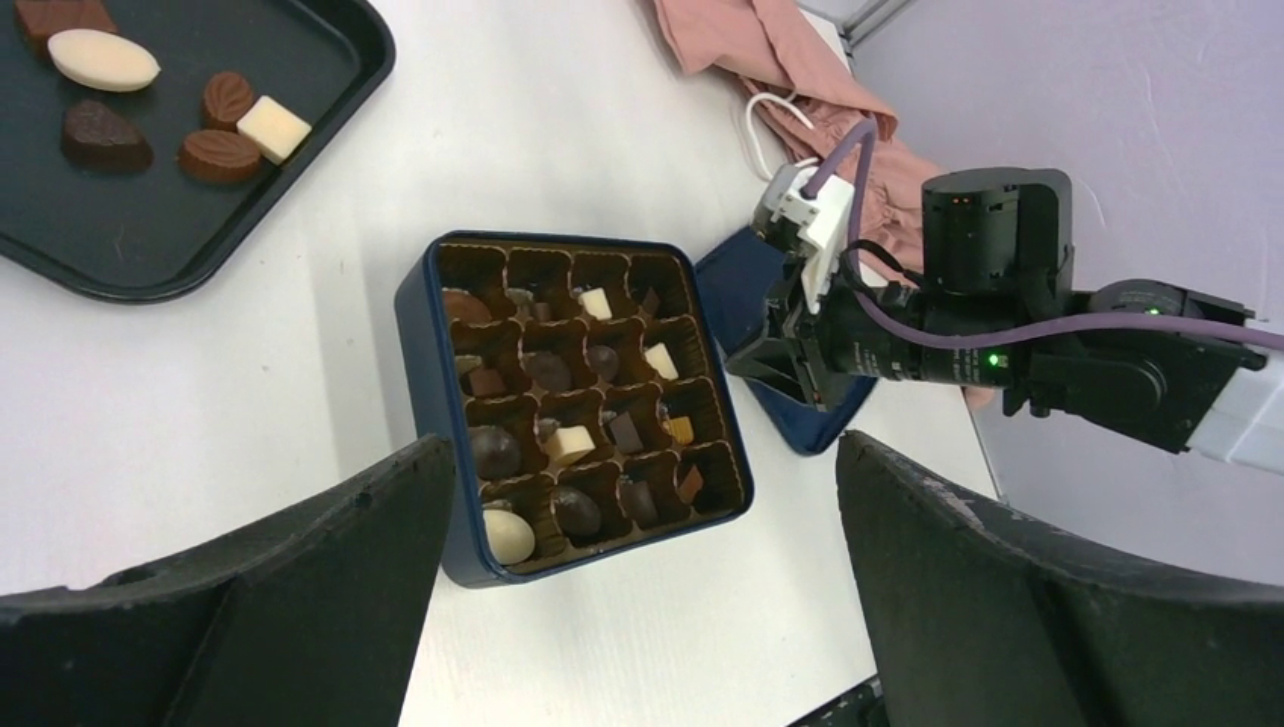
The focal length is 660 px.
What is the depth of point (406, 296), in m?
0.353
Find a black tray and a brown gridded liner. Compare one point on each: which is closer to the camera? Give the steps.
Black tray: at (130, 235), depth: about 30.6 cm
Brown gridded liner: at (515, 273), depth: about 39.2 cm
Depths: 30.6 < 39.2
Closer to the camera: black tray
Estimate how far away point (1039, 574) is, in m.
0.075
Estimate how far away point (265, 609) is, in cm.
7.5
